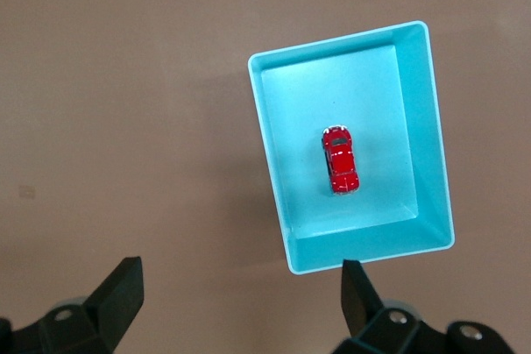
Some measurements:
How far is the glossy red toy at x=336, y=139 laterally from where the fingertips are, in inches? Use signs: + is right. +4.8
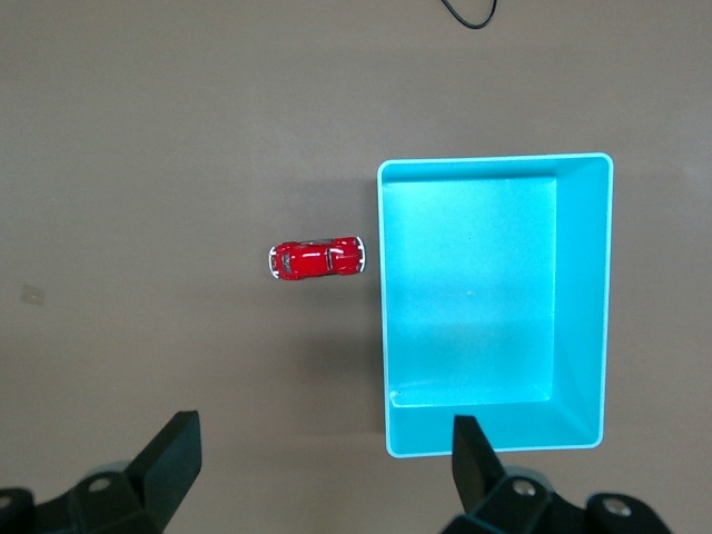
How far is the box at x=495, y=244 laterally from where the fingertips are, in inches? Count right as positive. +7.3
